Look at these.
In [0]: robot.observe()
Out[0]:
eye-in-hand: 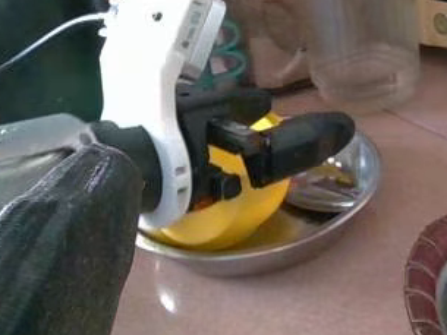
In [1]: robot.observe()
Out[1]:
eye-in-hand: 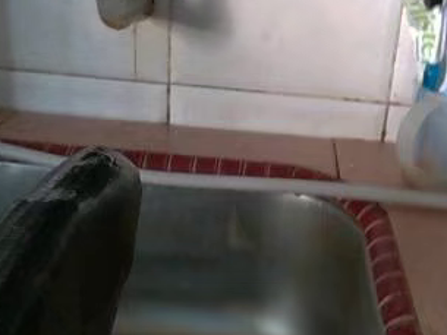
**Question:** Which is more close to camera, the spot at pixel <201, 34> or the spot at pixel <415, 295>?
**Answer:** spot at pixel <415, 295>

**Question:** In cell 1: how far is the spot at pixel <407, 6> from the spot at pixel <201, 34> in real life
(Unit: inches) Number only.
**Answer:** 7.6

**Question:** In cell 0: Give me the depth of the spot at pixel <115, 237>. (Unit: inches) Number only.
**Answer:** 3.6

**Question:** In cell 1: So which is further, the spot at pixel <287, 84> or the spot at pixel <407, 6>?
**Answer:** spot at pixel <287, 84>

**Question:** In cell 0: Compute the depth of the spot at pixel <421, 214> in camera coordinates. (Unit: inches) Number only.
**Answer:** 13.7

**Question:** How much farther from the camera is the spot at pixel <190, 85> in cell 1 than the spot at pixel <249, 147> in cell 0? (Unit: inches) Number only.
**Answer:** 9.2

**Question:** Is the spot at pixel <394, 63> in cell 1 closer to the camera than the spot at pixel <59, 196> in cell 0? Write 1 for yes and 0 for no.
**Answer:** 0

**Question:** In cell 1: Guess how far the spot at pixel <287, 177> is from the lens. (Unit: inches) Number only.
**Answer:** 18.0

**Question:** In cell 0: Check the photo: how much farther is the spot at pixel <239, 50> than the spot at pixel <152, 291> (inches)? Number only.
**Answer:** 6.9

